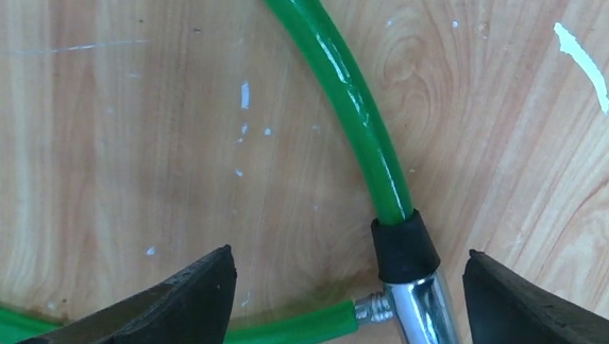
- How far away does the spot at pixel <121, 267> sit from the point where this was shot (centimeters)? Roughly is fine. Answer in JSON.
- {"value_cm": 18}
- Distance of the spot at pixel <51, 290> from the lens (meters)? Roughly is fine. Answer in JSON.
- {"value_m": 0.19}
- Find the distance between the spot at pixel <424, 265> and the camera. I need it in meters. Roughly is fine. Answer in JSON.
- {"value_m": 0.15}
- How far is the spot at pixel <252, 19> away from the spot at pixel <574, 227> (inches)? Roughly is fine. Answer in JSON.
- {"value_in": 5}
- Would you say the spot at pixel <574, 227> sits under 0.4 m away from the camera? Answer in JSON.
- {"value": true}
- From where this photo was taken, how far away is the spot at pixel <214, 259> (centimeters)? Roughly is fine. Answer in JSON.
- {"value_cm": 13}
